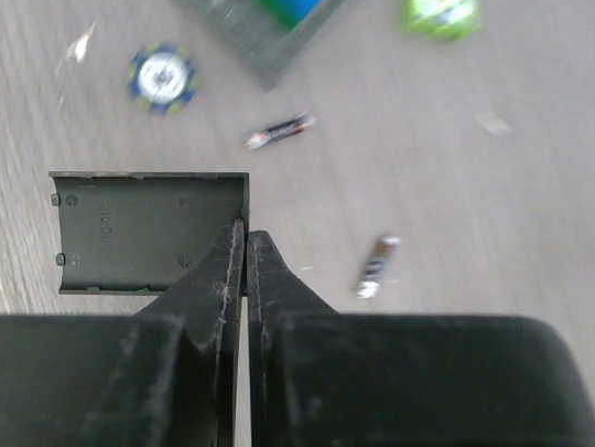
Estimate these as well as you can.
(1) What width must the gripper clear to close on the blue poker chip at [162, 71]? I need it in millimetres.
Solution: roughly 40 millimetres
